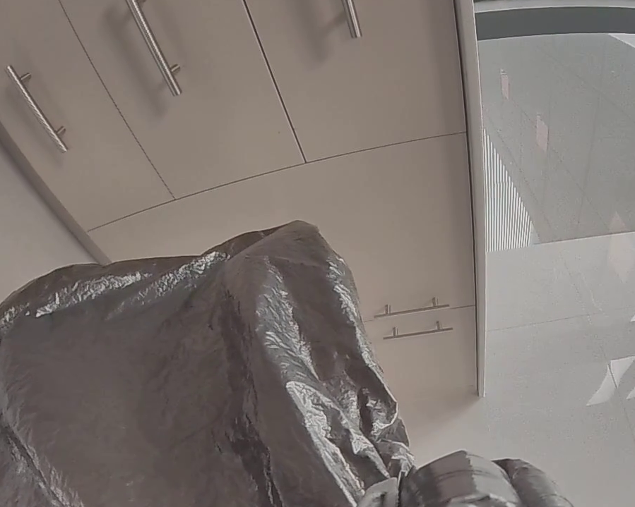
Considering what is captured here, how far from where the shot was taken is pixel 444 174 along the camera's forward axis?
0.491 metres

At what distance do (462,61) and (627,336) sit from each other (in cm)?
100.8

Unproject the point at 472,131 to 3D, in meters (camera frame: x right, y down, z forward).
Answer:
(0.192, -0.162, 0.438)

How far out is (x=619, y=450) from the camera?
63.4 cm

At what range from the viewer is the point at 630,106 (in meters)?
0.787

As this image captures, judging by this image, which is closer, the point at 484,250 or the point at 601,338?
the point at 484,250

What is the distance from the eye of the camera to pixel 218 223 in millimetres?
603

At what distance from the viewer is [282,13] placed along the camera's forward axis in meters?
0.378

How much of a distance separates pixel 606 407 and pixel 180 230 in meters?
1.090

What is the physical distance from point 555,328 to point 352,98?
3.166 ft

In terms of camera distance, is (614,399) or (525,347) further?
(525,347)

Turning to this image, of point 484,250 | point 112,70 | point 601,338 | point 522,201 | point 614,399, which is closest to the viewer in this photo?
point 112,70

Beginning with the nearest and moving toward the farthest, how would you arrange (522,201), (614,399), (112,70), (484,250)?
(112,70), (484,250), (614,399), (522,201)

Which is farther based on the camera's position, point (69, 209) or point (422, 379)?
point (422, 379)

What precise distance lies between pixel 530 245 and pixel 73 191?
1371mm

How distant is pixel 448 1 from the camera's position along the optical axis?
341 mm

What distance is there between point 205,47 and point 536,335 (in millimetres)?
1096

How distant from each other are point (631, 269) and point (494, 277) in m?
0.516

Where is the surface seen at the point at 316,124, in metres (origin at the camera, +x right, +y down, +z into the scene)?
(-0.004, -0.165, 0.467)

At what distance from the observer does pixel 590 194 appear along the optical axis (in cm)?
102.8

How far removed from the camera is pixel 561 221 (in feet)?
3.711

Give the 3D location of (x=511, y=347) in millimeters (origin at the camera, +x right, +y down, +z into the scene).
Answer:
(582, 278, 980)

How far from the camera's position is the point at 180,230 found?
0.620 metres
